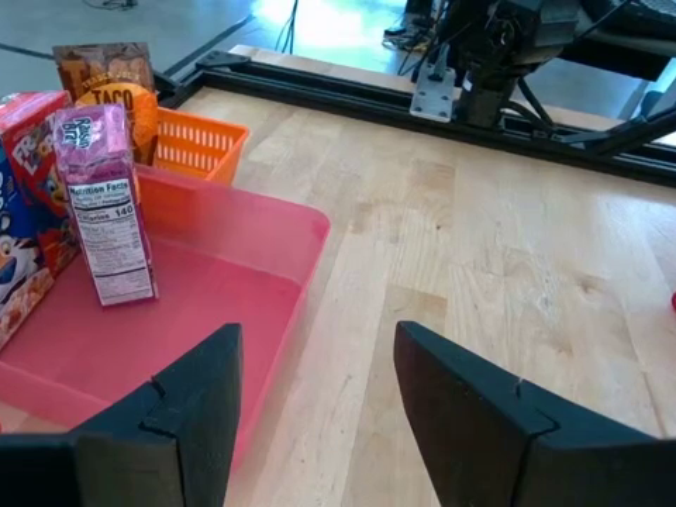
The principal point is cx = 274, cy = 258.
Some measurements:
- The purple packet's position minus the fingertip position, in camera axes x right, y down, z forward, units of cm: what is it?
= (-11.1, -8.0, 14.5)
